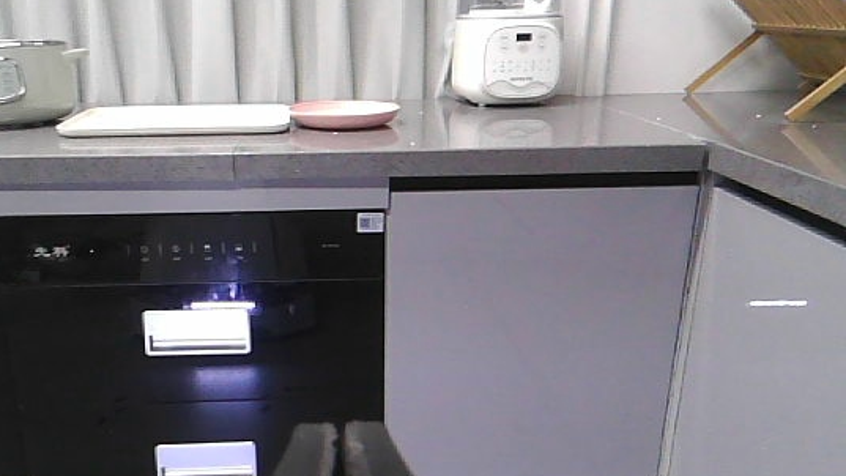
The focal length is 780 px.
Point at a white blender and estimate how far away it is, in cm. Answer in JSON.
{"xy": [508, 27], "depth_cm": 148.3}
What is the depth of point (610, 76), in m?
1.722
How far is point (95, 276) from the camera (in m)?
1.191
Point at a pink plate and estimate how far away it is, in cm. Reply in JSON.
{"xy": [319, 114], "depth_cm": 128.7}
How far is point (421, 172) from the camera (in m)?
1.135
